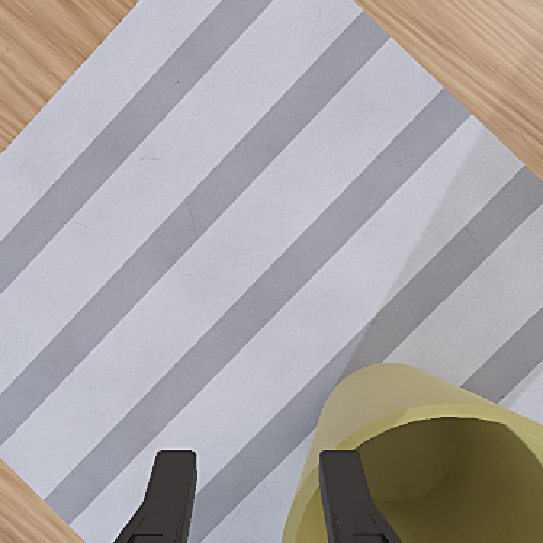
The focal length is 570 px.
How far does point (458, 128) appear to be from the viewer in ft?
0.699

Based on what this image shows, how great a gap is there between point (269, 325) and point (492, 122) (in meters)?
0.113

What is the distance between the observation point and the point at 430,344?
21.8 cm

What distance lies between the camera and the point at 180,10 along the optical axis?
216mm

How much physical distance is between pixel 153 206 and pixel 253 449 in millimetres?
102

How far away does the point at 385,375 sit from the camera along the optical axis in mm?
185

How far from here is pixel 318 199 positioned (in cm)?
21.7

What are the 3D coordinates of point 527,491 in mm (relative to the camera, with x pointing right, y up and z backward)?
(73, -63, -166)

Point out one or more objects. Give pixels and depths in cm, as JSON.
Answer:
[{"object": "cup", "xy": [468, 523], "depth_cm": 19.0}]

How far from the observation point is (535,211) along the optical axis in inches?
8.40

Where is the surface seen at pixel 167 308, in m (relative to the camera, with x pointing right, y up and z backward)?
(-0.040, -0.014, -0.223)

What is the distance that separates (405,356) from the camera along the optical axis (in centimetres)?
21.9

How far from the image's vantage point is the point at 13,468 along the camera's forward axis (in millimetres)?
230
